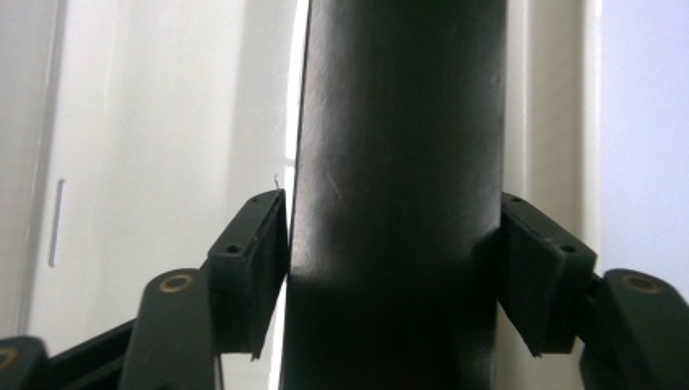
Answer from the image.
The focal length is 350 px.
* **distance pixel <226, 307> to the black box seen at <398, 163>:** 4.8 cm
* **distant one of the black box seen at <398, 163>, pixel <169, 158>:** Pixel <169, 158>
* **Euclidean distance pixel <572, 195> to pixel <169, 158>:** 15.8 cm
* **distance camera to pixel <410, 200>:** 8.0 cm
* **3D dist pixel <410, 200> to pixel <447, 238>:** 1.2 cm
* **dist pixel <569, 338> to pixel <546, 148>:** 8.4 cm
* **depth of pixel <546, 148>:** 13.3 cm
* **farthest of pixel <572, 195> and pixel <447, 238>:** Pixel <572, 195>
